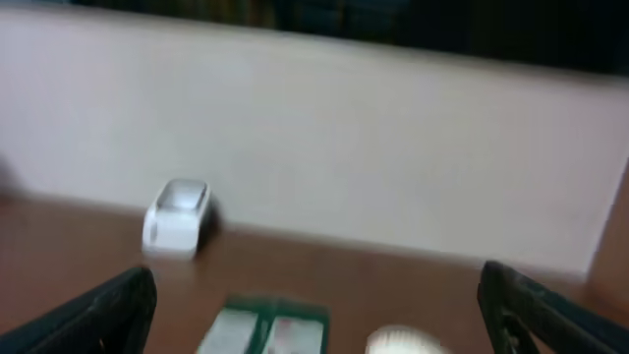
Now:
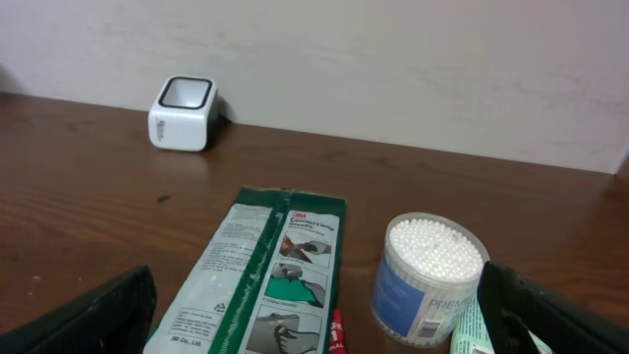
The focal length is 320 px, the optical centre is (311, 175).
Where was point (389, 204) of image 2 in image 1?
[373, 308]
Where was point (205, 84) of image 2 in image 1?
[201, 185]
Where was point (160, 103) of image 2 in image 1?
[156, 205]
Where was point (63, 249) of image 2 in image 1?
out of view
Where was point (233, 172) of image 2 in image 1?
[221, 275]
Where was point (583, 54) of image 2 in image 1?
[535, 166]
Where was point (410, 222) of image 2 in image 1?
[389, 334]
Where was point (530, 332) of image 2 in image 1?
on the gripper
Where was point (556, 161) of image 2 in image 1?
[531, 260]
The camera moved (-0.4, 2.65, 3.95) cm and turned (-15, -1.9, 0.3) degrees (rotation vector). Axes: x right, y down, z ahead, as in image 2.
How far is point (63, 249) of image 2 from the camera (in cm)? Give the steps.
Same point in image 1: out of view, so can't triangulate
Depth by eye ~ 31.0 cm
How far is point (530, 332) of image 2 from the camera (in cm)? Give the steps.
Same point in image 1: it moves with the camera, so can't triangulate
Depth by eye ~ 6.7 cm
